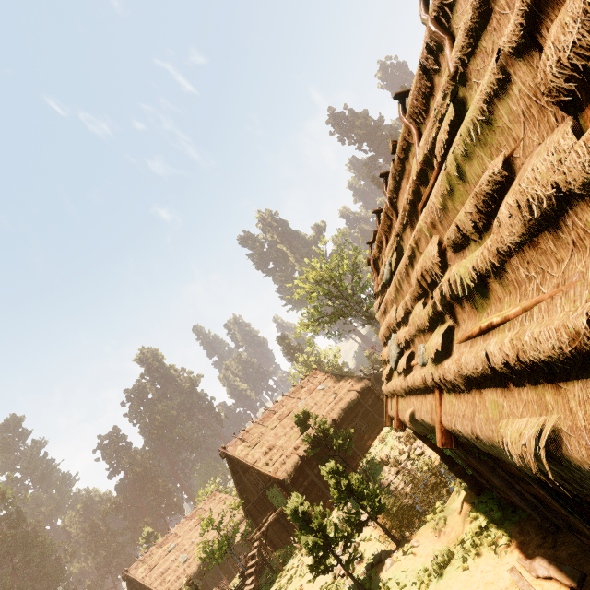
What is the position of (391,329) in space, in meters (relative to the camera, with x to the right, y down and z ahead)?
(3.16, 1.14, 9.69)

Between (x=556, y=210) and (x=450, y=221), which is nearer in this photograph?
(x=556, y=210)

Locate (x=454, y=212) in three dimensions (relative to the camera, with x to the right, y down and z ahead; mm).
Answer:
(2308, -1197, 4281)

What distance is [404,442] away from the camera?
19219 millimetres

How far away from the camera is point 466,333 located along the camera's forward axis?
3.95 metres

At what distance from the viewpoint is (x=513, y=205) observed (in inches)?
107

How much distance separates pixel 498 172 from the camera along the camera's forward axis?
321 cm

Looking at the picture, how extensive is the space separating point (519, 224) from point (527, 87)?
4.03 feet

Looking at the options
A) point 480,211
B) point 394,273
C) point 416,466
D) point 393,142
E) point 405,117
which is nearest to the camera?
point 480,211

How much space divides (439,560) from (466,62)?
10980 millimetres

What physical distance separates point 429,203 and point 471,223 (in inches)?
55.6

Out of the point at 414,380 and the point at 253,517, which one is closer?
the point at 414,380

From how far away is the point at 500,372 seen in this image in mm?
3379

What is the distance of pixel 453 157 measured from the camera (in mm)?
3967

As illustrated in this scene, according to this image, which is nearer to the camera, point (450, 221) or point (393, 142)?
point (450, 221)

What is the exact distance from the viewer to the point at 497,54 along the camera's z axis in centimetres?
297

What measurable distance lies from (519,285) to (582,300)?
87 cm

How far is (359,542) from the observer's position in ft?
46.4

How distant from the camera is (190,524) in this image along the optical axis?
111ft

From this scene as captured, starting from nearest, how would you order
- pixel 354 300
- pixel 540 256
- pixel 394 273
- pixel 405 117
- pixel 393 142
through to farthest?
pixel 540 256 → pixel 405 117 → pixel 393 142 → pixel 394 273 → pixel 354 300

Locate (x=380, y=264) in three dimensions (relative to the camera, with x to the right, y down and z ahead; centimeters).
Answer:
(320, -116, 1106)

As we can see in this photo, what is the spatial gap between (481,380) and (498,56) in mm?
3540

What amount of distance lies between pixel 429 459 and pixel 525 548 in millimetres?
9814
